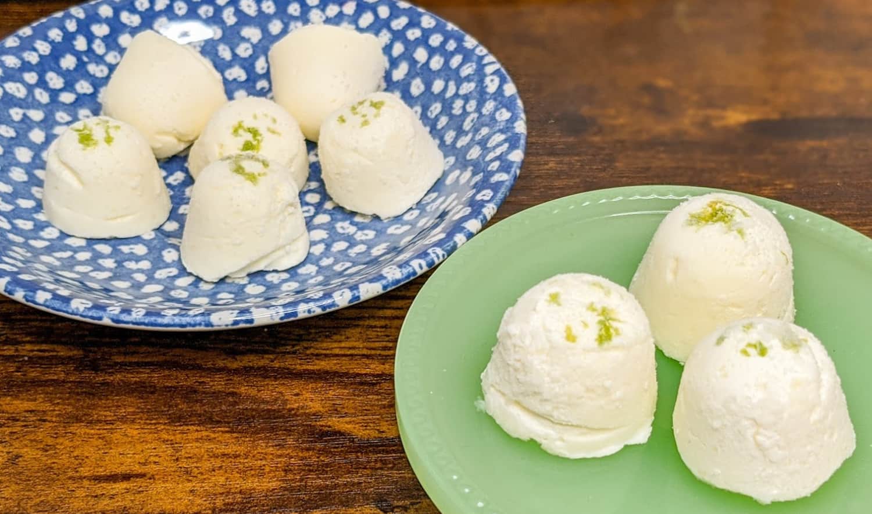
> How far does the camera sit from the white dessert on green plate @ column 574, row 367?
12.4 inches.
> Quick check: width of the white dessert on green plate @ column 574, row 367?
1.7 inches.
